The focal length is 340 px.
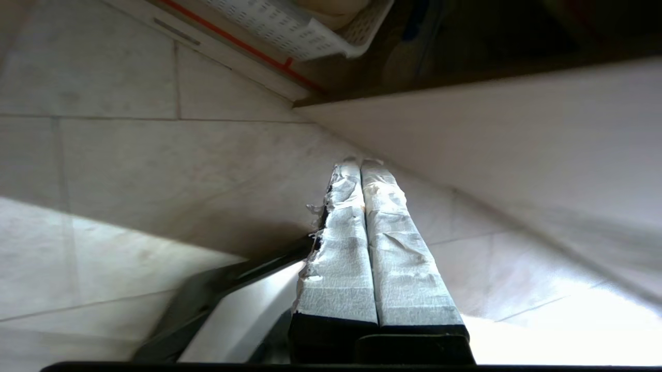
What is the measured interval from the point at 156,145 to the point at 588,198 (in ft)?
2.239

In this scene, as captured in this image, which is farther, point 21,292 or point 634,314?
point 634,314

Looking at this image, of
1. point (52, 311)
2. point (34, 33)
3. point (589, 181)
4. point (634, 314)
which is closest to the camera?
point (589, 181)

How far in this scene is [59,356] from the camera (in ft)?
1.925

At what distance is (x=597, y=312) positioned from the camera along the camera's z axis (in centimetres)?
152.2

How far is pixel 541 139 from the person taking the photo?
313 mm

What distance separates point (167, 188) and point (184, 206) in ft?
0.155

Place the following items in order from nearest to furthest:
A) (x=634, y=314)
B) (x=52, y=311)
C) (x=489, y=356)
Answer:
(x=52, y=311) → (x=489, y=356) → (x=634, y=314)

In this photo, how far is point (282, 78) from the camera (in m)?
0.584

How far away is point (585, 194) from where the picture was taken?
0.417 meters

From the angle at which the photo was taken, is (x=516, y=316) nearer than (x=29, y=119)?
No

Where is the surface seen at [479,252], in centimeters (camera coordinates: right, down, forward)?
(46.9, 20.0, 106.3)

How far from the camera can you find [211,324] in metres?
0.468

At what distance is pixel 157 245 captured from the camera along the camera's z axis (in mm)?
636

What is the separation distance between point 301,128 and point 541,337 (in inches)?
51.42

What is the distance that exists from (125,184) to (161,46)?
9.92 inches

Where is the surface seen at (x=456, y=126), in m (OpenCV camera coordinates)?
(0.140, -0.071, 0.376)

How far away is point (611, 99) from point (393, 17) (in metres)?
0.424

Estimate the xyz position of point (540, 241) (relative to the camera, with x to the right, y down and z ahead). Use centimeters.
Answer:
(75.3, 18.5, 120.6)

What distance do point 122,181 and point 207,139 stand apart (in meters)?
0.165

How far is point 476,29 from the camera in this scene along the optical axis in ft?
1.847

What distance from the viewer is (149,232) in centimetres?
62.6

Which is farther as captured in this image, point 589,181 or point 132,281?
point 132,281
